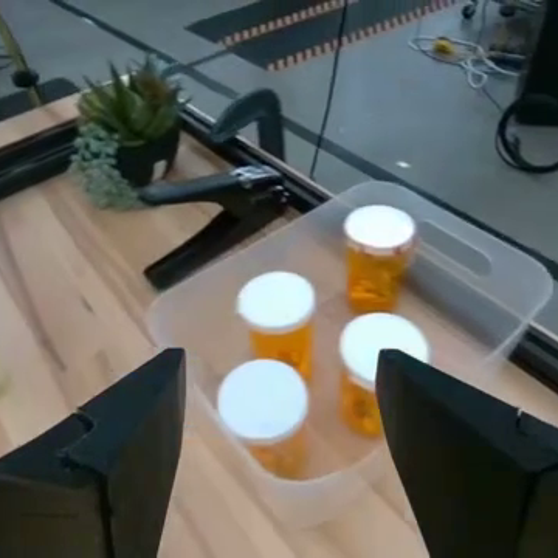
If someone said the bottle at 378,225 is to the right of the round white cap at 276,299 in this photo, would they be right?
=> yes
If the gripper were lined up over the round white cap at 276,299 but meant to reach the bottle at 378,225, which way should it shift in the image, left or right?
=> right
